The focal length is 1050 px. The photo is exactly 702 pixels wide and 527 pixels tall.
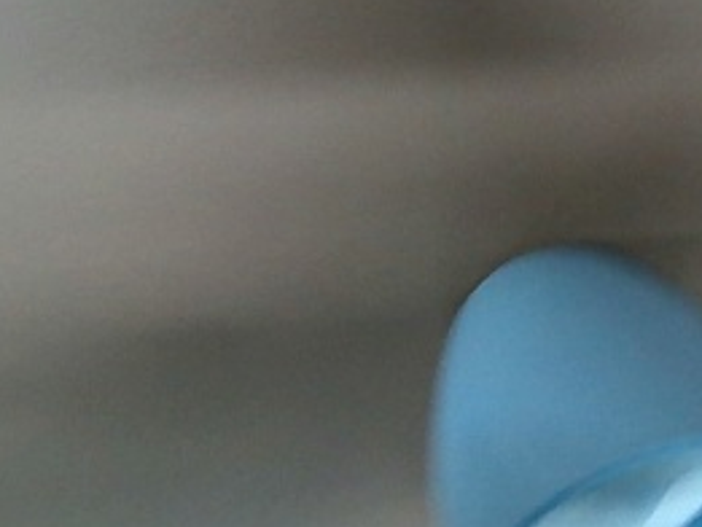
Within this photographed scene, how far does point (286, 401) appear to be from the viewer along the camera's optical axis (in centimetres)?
27.4

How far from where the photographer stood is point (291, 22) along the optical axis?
0.761ft

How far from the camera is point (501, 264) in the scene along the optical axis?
25.9 cm

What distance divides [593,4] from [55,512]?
0.19 metres

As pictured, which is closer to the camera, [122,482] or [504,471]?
[504,471]

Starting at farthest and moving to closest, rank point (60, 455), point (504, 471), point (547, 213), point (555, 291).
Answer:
point (60, 455) → point (547, 213) → point (555, 291) → point (504, 471)

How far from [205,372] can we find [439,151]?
82 mm

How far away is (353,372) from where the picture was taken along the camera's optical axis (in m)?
0.27

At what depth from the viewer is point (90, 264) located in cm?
25.5

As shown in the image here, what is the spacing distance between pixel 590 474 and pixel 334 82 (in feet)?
0.38

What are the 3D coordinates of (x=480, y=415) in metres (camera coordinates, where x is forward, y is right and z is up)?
(0.205, 0.026, -0.030)

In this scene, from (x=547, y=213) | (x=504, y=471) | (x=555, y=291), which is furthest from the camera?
(x=547, y=213)

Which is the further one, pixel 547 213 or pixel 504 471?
pixel 547 213

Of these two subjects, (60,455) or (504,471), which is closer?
(504,471)

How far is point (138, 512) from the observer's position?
0.29 metres

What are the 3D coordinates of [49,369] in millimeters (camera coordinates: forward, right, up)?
(267, -74, -26)

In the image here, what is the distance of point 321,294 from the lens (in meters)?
0.26

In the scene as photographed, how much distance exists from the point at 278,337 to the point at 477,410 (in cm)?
7.4

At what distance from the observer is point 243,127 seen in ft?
0.79

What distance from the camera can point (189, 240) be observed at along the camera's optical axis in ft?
0.83

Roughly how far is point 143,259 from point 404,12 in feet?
0.28

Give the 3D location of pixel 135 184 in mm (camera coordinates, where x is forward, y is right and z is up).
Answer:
(247, -50, 19)

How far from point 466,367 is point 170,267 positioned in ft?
0.25
